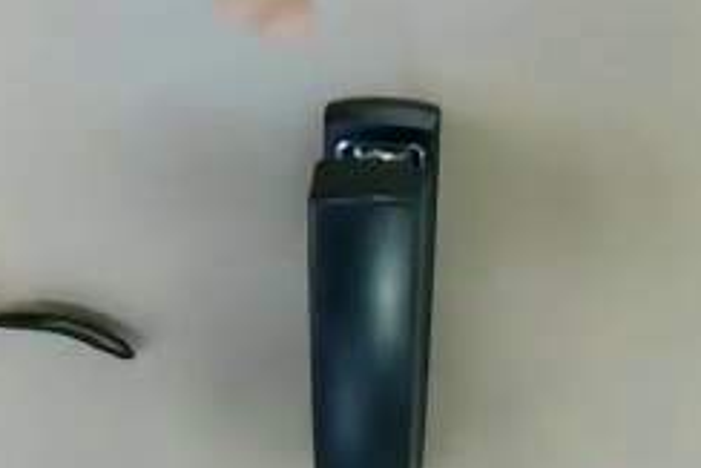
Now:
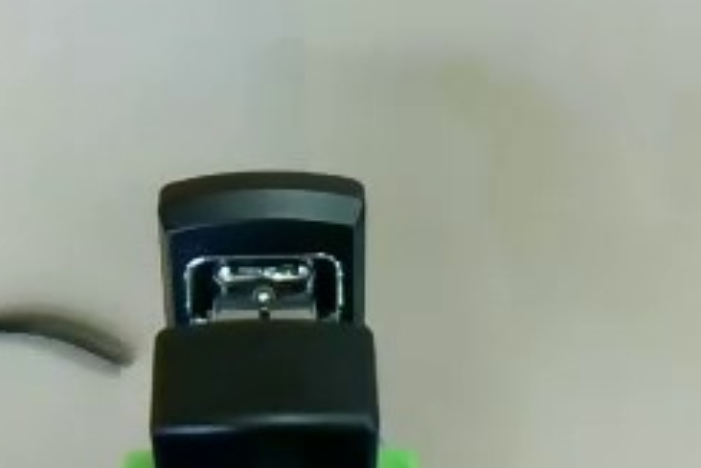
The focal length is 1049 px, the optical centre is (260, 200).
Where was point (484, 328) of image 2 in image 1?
[453, 321]
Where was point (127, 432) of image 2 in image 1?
[144, 412]
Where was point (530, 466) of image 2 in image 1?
[509, 452]
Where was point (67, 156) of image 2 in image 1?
[68, 169]
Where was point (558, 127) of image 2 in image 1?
[509, 131]
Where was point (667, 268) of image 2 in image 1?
[630, 264]
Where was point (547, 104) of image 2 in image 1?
[496, 110]
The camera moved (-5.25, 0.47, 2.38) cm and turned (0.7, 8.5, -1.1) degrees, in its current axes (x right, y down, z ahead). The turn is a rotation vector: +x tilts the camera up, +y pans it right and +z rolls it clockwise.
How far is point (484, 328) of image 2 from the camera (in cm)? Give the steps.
In image 1: (453, 321)
Lens distortion: small
Corrected for the turn = (453, 321) rotated by (-0.7, -8.5, 1.1) degrees = (293, 334)
Parallax in x = 293 - 484 = -191 px
Pixels from centre = 293 - 260 = 33 px
Depth = (focal length · move right - pixels from centre · move ahead) / parallax = (1049 · (-5.25) - 33 · 2.38) / (-191) = (-5507.25 - 78.54) / (-191) = -5585.79 / (-191) = 29.2 cm
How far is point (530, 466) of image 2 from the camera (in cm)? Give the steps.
In image 1: (509, 452)
Lens distortion: too large to triangulate
Estimated depth ≈ 30.4 cm
